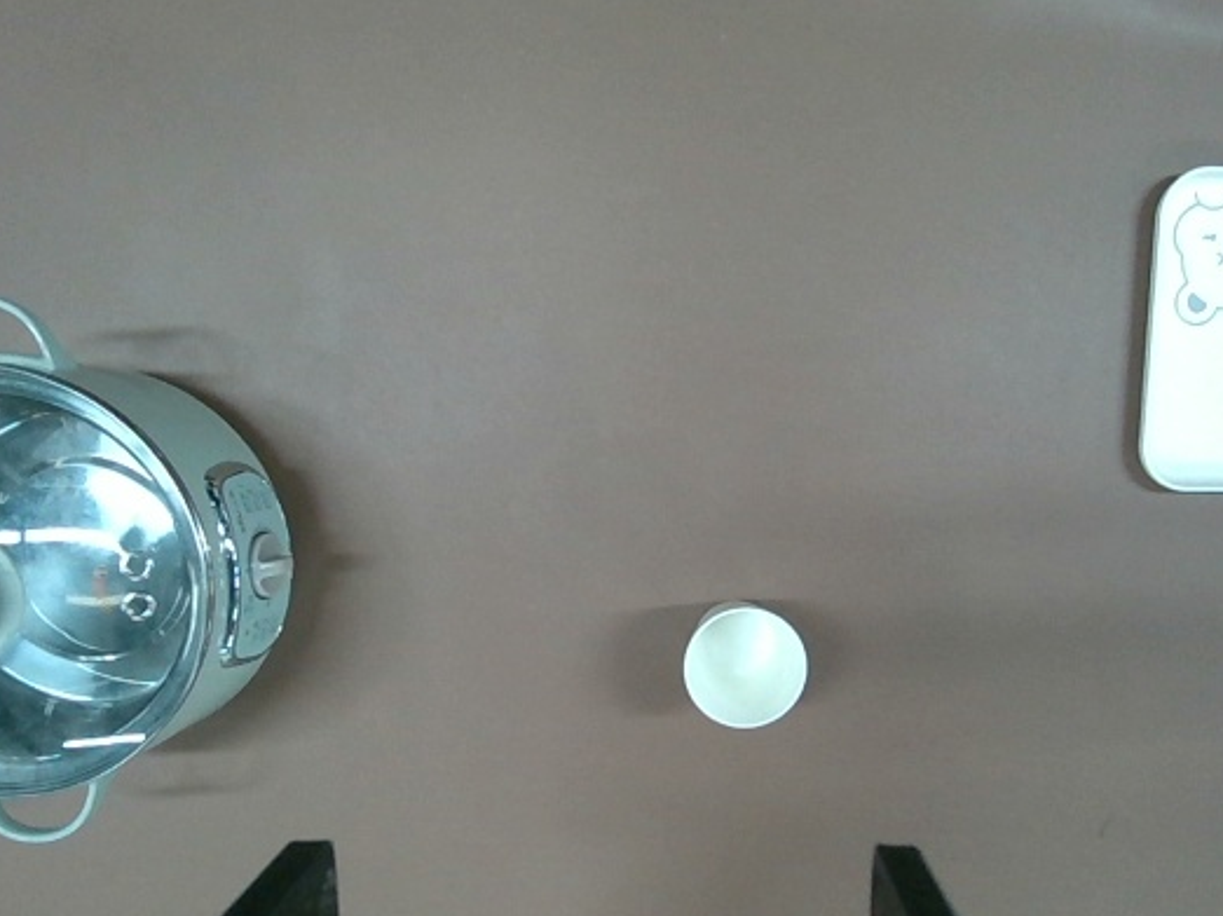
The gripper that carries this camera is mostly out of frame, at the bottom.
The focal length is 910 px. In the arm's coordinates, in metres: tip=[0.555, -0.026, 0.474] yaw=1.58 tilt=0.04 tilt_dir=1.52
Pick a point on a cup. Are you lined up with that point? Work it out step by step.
Cup: pixel (743, 657)
Spot straight below the gripper: (620, 578)
Offset right in the image ≈ 0.079 m
Offset up in the image ≈ -0.045 m
Image right, in the arm's axes = (cos(yaw), sin(yaw)) = (cos(1.58), sin(1.58)) = (-0.009, 1.000)
Image up, in the arm's axes = (-sin(yaw), cos(yaw)) = (-1.000, -0.009)
Move = offset right × image right + offset up × image up = 0.079 × (-0.009, 1.000) + (-0.045) × (-1.000, -0.009) = (0.044, 0.079) m
Target = tip + move = (0.555, -0.026) + (0.044, 0.079) = (0.599, 0.053) m
Distance to move = √(0.044² + 0.079²) = 0.090 m
Lined up (within 0.02 m)? 0.090 ≥ 0.02, so no
